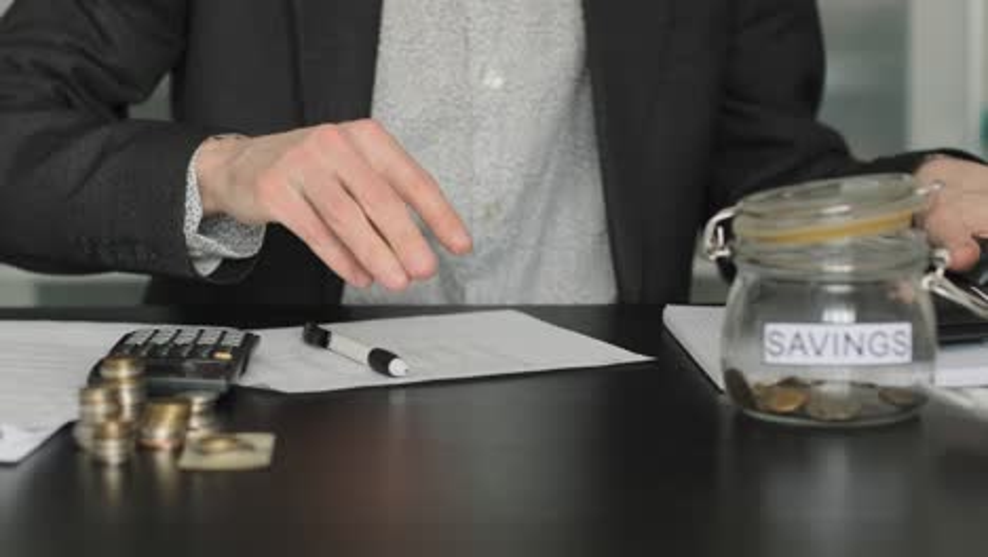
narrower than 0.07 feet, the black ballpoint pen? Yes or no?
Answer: Yes
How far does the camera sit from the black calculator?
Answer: About 4.3 feet
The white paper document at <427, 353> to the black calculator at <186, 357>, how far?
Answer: About 0.6 feet
